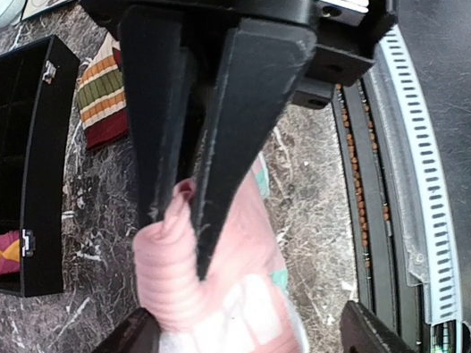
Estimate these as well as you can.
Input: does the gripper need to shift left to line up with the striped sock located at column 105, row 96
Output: yes
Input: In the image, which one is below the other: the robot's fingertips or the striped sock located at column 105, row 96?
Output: the robot's fingertips
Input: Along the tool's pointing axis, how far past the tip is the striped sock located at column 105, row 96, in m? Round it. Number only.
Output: 0.33
